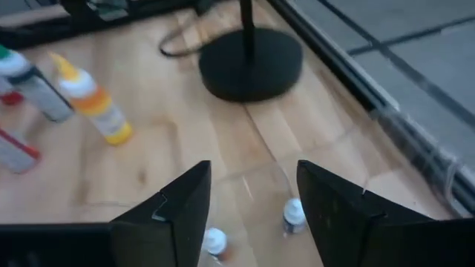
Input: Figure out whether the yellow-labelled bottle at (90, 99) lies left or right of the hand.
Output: left
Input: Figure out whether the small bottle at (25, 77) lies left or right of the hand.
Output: left
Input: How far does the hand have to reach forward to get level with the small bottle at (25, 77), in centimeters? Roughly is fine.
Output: 19 cm
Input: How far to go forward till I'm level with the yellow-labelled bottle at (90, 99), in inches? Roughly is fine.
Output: 6 in
